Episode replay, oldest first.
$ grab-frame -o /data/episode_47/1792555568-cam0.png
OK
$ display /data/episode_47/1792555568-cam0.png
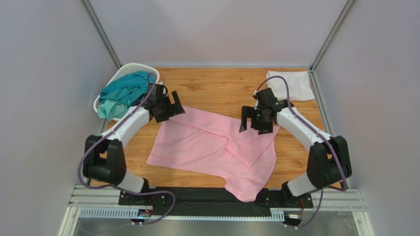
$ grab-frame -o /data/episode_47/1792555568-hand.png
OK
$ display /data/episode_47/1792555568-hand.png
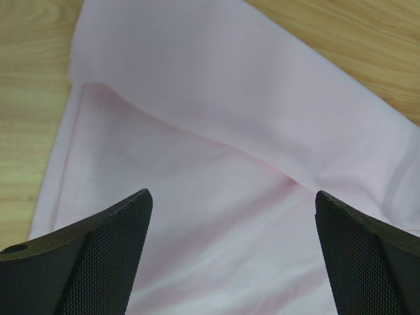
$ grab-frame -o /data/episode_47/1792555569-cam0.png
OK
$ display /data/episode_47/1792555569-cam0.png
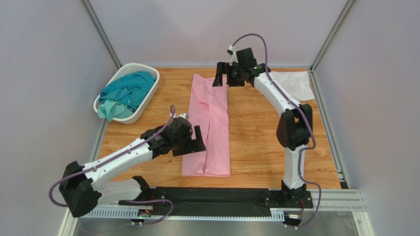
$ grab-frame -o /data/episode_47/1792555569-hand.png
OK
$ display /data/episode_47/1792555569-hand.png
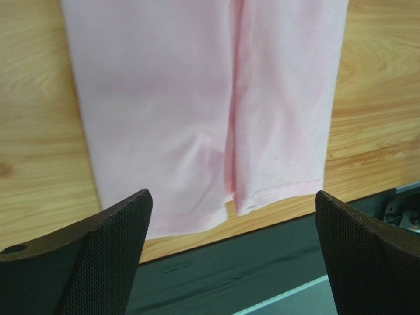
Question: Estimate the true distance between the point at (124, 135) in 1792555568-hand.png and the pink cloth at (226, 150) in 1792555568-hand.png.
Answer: 3.4 in.

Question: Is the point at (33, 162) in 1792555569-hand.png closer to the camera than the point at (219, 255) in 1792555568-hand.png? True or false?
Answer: True.

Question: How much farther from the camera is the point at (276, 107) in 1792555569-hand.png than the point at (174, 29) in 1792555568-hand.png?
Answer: 2.1 in.

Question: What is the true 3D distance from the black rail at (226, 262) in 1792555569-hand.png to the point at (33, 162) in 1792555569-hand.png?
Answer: 8.3 in.

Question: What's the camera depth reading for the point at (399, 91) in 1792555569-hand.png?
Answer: 12.4 in.

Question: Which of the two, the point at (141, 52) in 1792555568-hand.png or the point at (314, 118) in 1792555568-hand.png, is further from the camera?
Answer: The point at (314, 118) in 1792555568-hand.png.

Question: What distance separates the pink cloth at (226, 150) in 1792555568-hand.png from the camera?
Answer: 9.9 in.

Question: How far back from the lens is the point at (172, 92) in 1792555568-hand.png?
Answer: 8.7 in.

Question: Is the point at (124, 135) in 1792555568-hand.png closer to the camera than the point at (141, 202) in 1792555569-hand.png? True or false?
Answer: False.

